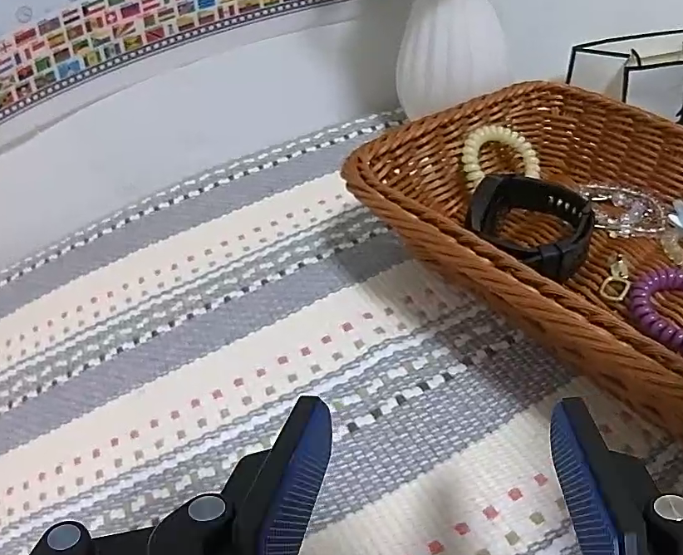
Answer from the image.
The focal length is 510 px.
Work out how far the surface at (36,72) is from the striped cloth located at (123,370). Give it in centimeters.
Roughly 23 centimetres
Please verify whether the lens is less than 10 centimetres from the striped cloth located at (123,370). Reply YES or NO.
NO
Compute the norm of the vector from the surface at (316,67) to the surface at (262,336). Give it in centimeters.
Roughly 25 centimetres
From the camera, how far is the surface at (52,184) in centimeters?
Roughly 36 centimetres
